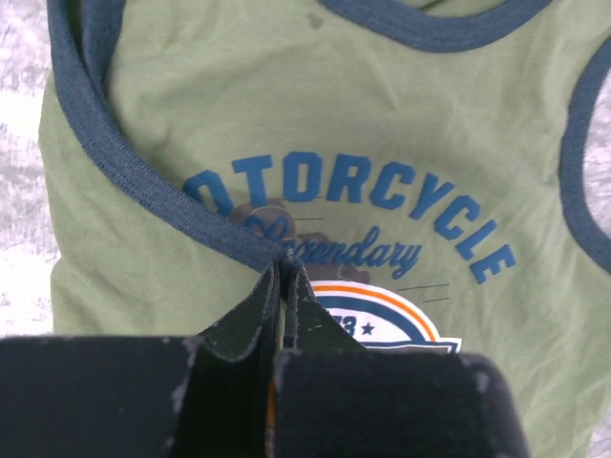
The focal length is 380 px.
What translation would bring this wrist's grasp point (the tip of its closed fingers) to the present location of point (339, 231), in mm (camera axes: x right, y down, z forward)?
(24, -18, 47)

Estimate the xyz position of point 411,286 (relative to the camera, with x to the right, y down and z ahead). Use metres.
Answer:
(0.062, 0.032, 0.216)

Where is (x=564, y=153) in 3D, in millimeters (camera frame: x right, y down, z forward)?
(159, -48, 225)

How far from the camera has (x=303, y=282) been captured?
0.123 meters

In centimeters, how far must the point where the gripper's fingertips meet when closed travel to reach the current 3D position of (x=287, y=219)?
4.6

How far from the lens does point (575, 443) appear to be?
28.2cm

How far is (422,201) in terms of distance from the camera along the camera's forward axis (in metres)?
0.204

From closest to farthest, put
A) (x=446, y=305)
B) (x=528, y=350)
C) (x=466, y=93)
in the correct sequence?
(x=466, y=93)
(x=446, y=305)
(x=528, y=350)

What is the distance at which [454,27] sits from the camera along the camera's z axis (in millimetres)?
189

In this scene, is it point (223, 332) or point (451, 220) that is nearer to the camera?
point (223, 332)

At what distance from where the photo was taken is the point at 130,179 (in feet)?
0.514

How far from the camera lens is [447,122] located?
19.6 cm

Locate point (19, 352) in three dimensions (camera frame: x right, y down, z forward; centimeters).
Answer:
(-2.6, 1.1, 3.3)

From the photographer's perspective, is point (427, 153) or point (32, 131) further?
point (427, 153)

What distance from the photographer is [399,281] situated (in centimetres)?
21.3

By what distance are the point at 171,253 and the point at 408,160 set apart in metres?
0.128

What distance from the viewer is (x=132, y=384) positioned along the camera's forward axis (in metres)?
0.032

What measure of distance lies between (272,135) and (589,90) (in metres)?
0.195

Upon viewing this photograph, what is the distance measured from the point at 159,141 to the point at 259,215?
5.6cm

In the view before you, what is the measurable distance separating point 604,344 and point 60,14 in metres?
0.373

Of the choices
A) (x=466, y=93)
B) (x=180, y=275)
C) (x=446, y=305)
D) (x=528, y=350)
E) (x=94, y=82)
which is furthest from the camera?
(x=528, y=350)

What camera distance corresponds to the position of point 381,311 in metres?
0.213

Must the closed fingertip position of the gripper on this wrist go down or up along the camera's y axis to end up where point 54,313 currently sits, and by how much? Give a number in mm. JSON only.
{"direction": "down", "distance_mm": 22}

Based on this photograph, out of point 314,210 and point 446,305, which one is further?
point 446,305

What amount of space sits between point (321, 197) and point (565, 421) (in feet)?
0.852

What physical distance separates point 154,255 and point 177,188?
1.43 inches

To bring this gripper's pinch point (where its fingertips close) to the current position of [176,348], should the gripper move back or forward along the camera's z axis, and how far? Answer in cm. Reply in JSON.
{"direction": "back", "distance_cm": 11.5}
